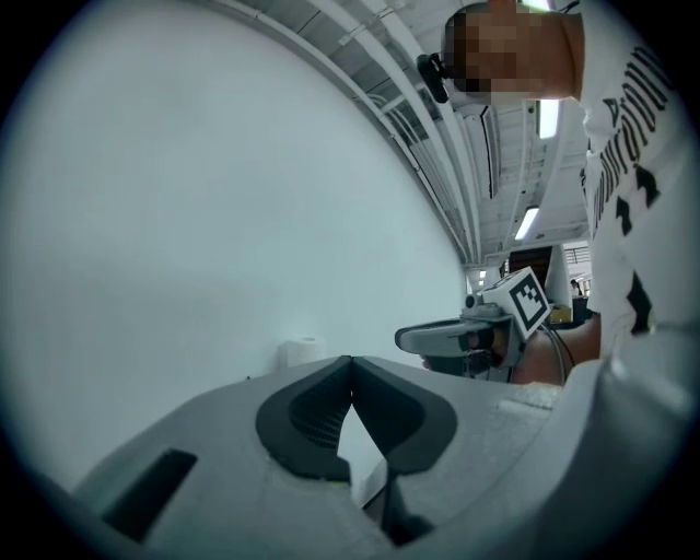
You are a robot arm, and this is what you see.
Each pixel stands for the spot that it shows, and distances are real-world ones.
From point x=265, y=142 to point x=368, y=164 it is 593mm.
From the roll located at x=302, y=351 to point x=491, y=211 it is 3579mm.
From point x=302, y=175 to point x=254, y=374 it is 576mm.
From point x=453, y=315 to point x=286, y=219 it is 2563mm.
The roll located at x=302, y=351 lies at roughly 332mm from the camera.
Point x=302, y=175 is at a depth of 472mm.
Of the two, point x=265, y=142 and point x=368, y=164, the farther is point x=368, y=164.
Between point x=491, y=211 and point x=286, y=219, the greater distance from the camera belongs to point x=491, y=211.
